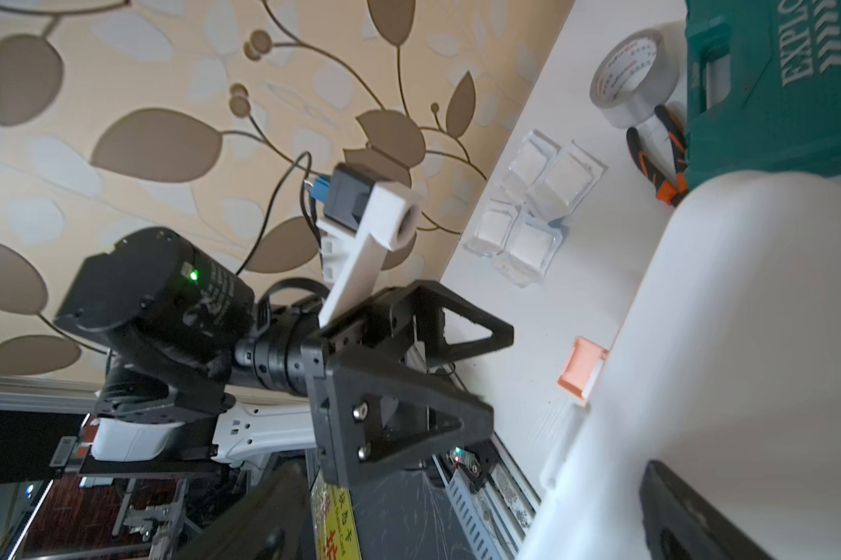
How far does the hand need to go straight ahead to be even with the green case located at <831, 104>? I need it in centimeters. 22.6 cm
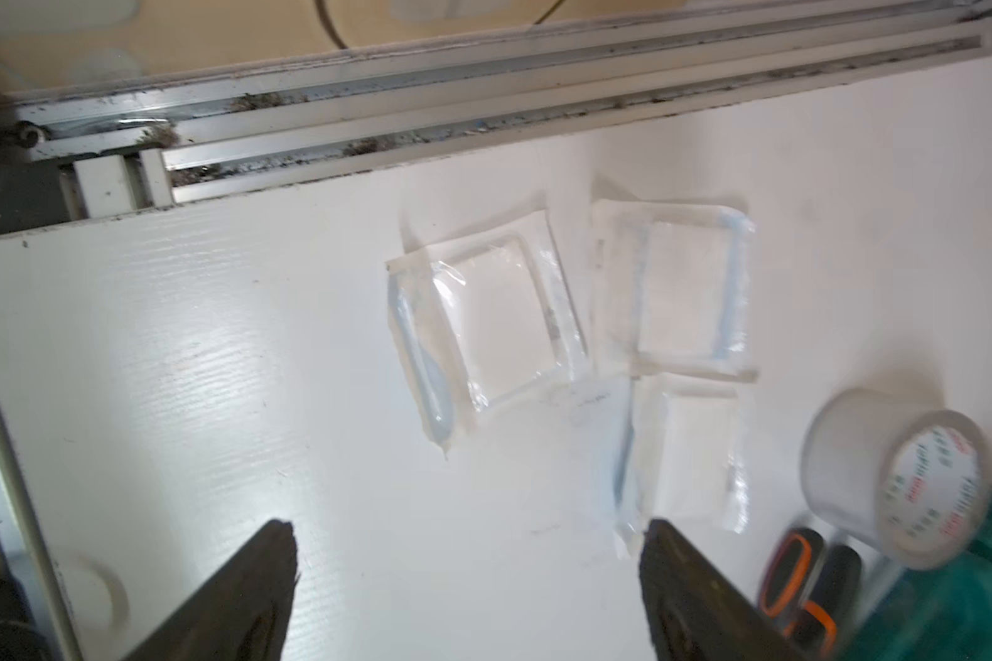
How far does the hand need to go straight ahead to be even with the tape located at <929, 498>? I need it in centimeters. 13.3 cm
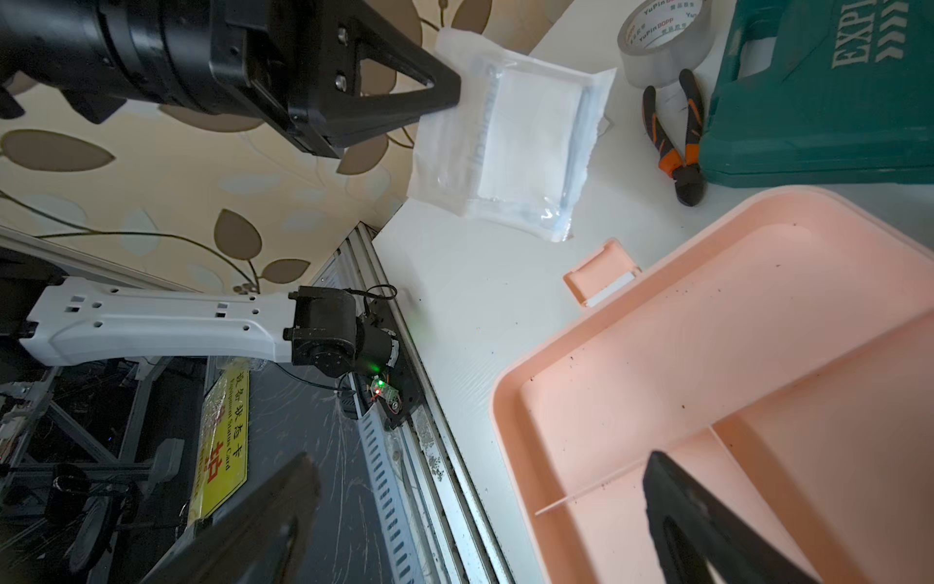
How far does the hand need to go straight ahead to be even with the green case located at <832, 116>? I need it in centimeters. 20.2 cm
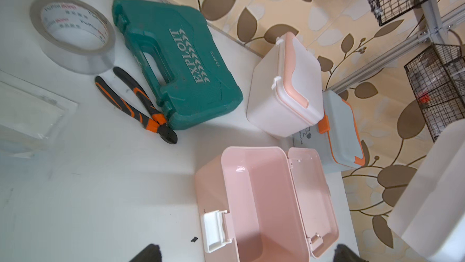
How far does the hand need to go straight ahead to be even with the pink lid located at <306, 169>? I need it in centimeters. 32.1 cm
